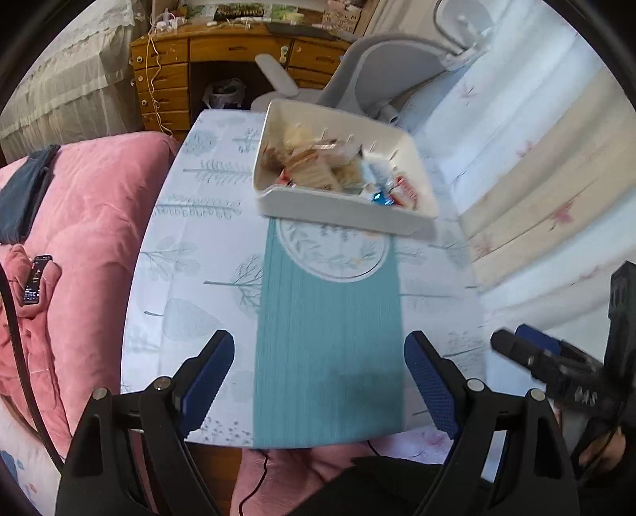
Query: Please tell me the depth of the grey chair at (378, 76) as seen from the camera. Report lengths in centimetres. Number only.
Result: 49.6
Query: The red cookie packet at (408, 191) is less than 80 centimetres from camera, true? True or false?
Result: true
Query: Check which of the teal striped runner at (330, 337) and the point at (412, 271) is farther from the camera.
Result: point at (412, 271)
Query: From where the camera is, is the blue packet at (382, 197) the more distant one compared to the point at (191, 117)? True or false?
Result: false
Query: Okay, the point at (400, 89) versus the white bin at (342, 206): which one's closer to the camera?
Result: white bin at (342, 206)
